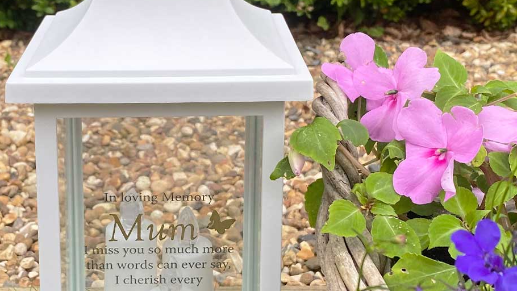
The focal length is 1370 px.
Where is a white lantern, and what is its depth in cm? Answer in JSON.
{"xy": [158, 207], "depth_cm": 74.2}
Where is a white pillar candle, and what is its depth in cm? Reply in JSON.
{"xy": [125, 282], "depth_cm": 75.8}
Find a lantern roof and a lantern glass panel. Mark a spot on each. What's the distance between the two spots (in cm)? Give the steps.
Lantern roof: at (161, 16), depth ~ 71.7 cm
Lantern glass panel: at (160, 269), depth ~ 75.7 cm
Difference across the image ~ 13.5 cm
Depth difference = 75.7 - 71.7 = 4.0 cm
Distance = sqrt(difference across the image**2 + depth difference**2) = sqrt(13.5**2 + 4.0**2) = 14.1 cm
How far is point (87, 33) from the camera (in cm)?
71.6
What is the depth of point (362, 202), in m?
0.719
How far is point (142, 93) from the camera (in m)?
0.697
